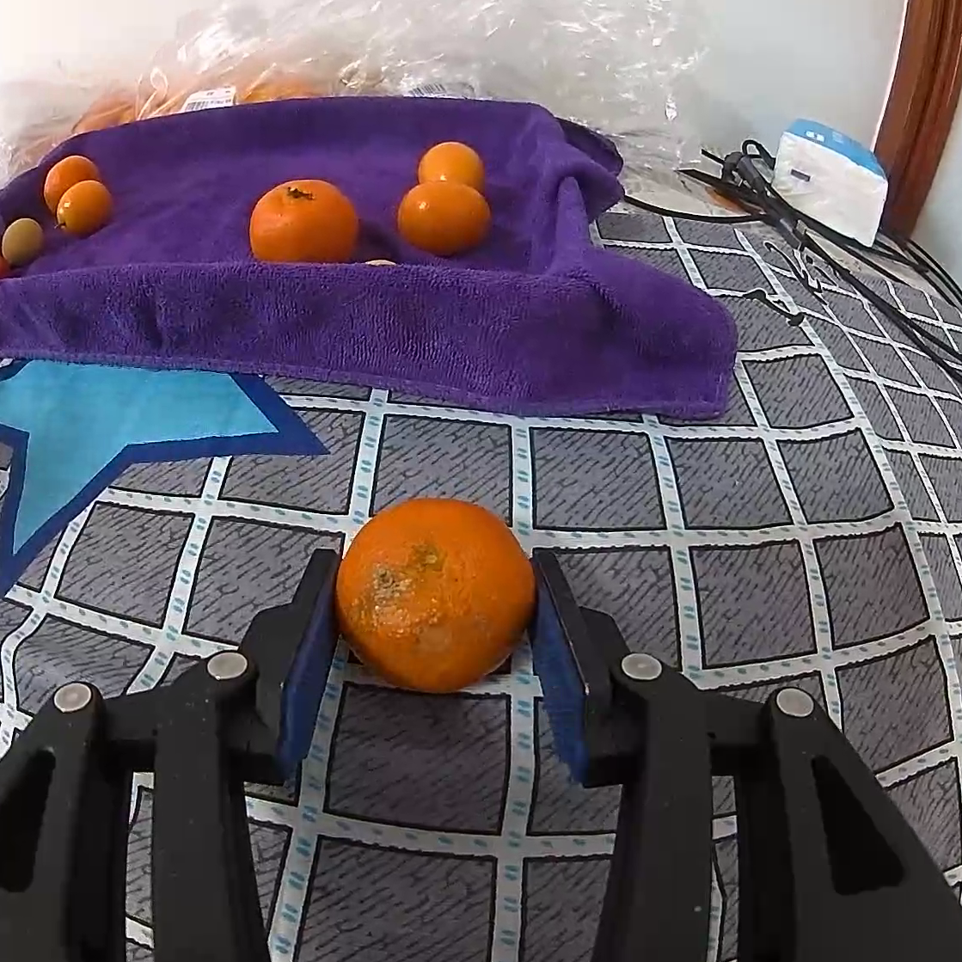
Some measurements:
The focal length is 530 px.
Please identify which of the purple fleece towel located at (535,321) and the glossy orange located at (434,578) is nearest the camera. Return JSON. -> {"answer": "glossy orange"}
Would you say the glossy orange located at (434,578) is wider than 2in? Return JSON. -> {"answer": false}
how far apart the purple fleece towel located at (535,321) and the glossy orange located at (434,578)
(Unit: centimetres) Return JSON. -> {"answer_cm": 8.0}
